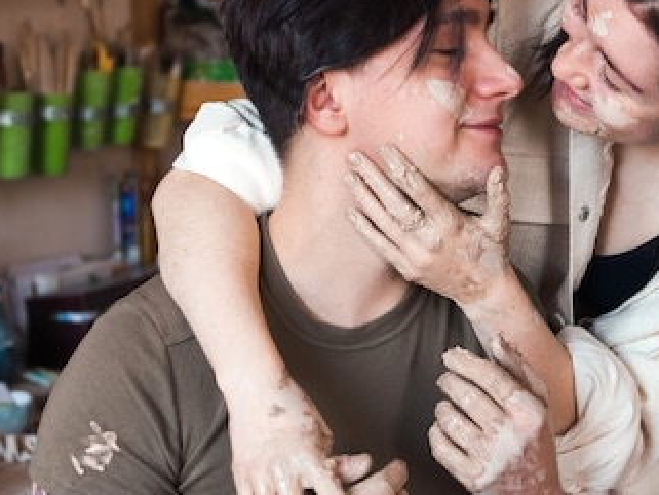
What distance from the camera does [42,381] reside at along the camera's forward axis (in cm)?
287

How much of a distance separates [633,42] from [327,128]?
0.99 ft

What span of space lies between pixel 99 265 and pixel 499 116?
1839 mm

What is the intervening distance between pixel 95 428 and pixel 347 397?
0.79 feet

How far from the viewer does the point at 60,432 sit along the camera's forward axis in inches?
58.1

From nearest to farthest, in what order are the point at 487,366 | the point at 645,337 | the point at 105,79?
the point at 487,366, the point at 645,337, the point at 105,79

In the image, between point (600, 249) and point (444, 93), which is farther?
point (600, 249)

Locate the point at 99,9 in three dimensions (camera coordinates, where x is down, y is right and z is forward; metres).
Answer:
(-0.47, -0.46, 3.43)

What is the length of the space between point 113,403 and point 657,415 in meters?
0.56

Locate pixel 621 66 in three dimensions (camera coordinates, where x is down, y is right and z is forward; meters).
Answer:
(-0.17, 0.27, 1.61)

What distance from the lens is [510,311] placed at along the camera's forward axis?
4.94 feet

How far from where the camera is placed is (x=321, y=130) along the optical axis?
156 centimetres

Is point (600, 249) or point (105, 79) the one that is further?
point (105, 79)

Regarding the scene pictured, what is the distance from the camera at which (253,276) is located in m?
1.51

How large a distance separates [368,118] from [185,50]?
6.76 ft

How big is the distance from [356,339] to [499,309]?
0.16 meters

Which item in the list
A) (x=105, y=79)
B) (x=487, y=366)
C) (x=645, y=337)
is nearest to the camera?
(x=487, y=366)

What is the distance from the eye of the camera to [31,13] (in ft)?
10.7

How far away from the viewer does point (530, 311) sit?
1523 millimetres

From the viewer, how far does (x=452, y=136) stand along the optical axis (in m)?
1.54

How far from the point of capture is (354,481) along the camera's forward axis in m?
1.34

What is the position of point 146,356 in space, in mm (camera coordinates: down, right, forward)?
(95, -159, 1504)

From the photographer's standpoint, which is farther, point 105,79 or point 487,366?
point 105,79
